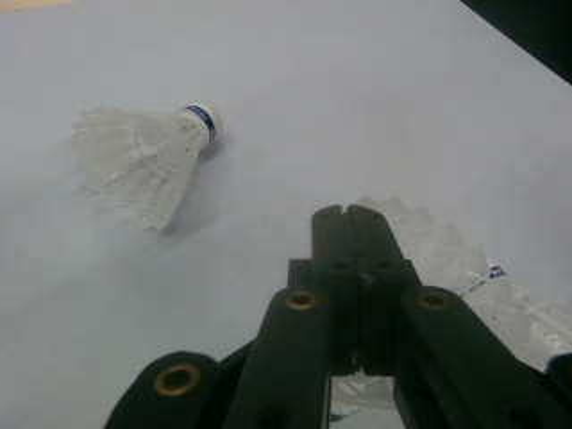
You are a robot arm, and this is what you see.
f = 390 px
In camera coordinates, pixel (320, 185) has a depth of 24.8 cm.
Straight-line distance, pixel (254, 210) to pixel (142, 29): 17.5 cm.
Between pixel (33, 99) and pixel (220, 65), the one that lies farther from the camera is pixel (220, 65).
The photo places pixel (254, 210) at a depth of 22.9 cm.
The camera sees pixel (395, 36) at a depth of 35.7 cm.
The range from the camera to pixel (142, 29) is 29.5 cm.
